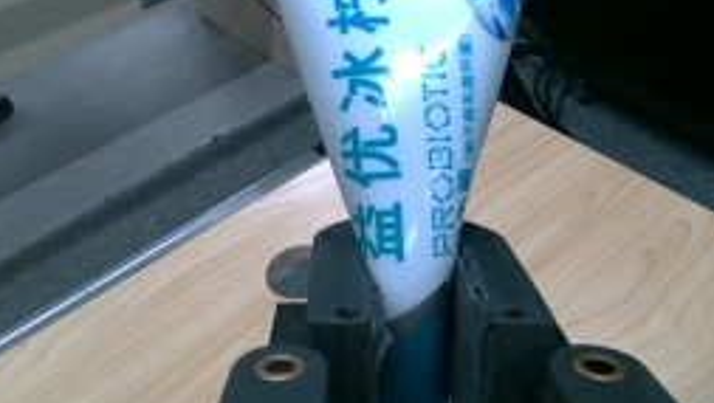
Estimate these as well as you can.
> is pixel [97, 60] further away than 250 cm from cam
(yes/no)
No
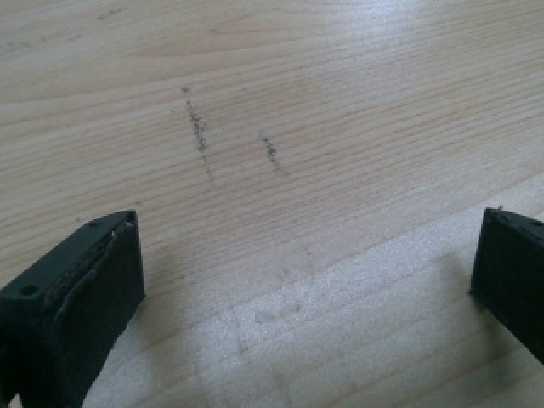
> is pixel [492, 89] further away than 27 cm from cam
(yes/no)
No
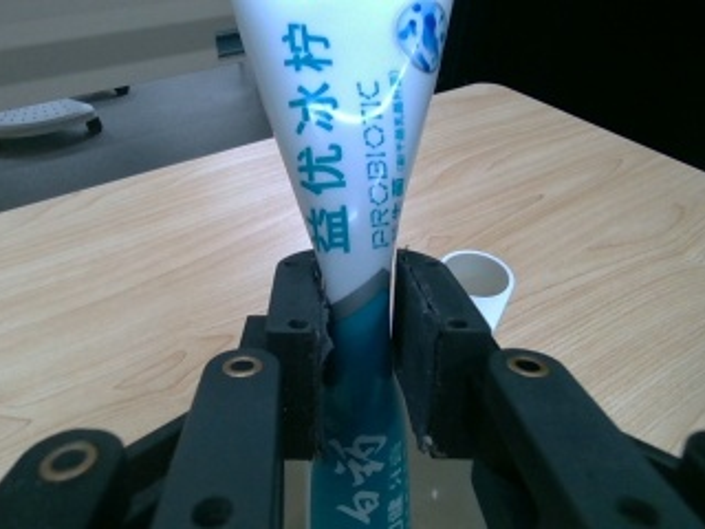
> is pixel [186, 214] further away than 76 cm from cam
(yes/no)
No
